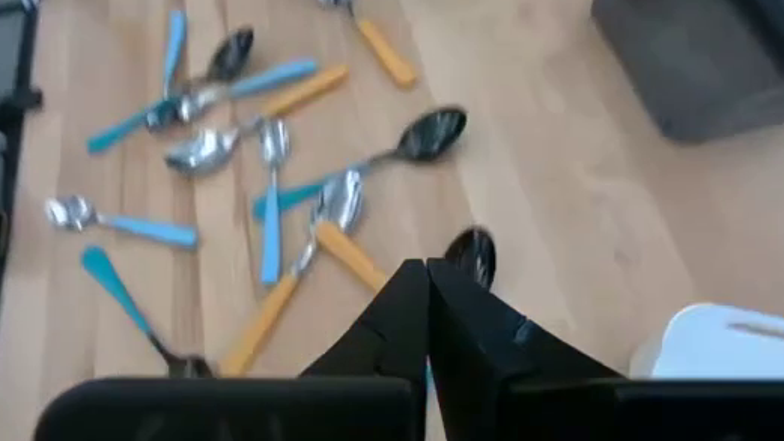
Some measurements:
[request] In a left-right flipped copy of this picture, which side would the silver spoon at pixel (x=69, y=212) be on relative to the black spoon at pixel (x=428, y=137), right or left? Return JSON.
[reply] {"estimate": "right"}
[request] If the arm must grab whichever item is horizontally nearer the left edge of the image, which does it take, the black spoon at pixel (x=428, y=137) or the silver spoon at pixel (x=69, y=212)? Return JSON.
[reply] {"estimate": "the silver spoon"}
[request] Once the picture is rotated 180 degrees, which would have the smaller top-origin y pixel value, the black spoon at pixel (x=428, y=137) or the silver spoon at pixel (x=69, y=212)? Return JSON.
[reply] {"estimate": "the silver spoon"}
